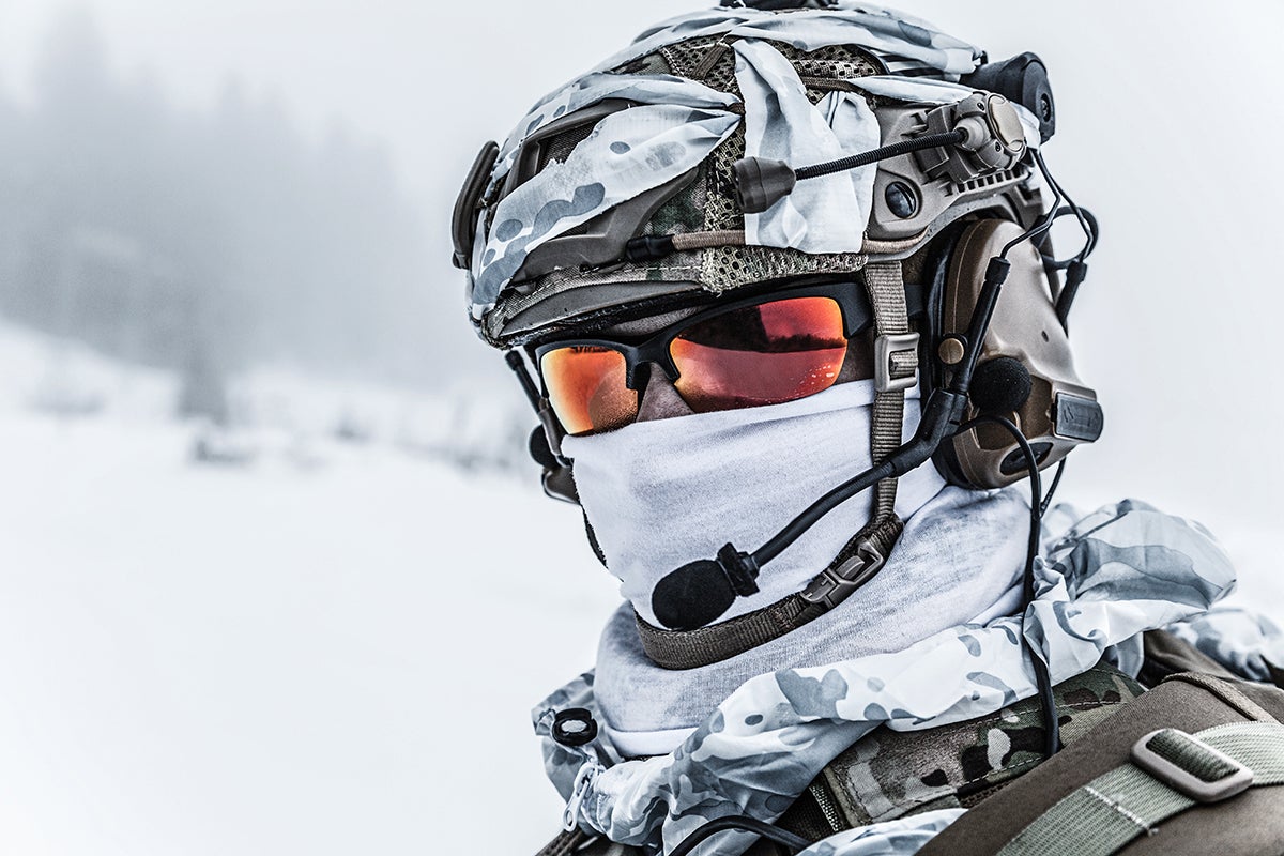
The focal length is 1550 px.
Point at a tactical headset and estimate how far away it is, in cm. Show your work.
Pixel: (952, 280)
Endpoints: (547, 485), (1086, 213)
Span in the image = sqrt((1086 - 547)**2 + (485 - 213)**2) = 604 px
Actual span ~ 25.0 cm
Depth = focal length * actual span / span in the image = 1550 * 25.0 / 604 = 64.2 cm
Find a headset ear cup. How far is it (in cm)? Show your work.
Pixel: (1007, 360)
Endpoints: (981, 220), (1025, 472)
Span in the image = sqrt((1025 - 981)**2 + (472 - 220)**2) = 256 px
Actual span ~ 10.6 cm
Depth = focal length * actual span / span in the image = 1550 * 10.6 / 256 = 64.2 cm
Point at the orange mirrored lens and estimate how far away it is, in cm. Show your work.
Pixel: (760, 354)
Endpoints: (674, 381), (842, 334)
Span in the image = sqrt((842 - 674)**2 + (381 - 334)**2) = 174 px
Actual span ~ 7.1 cm
Depth = focal length * actual span / span in the image = 1550 * 7.1 / 174 = 63.2 cm
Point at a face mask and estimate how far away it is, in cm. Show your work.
Pixel: (734, 488)
Endpoints: (585, 514), (930, 464)
Span in the image = sqrt((930 - 585)**2 + (514 - 464)**2) = 349 px
Actual span ~ 14.3 cm
Depth = focal length * actual span / span in the image = 1550 * 14.3 / 349 = 63.5 cm
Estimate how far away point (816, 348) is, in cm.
62.3
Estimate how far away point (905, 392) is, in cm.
63.7
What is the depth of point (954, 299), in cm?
63.6
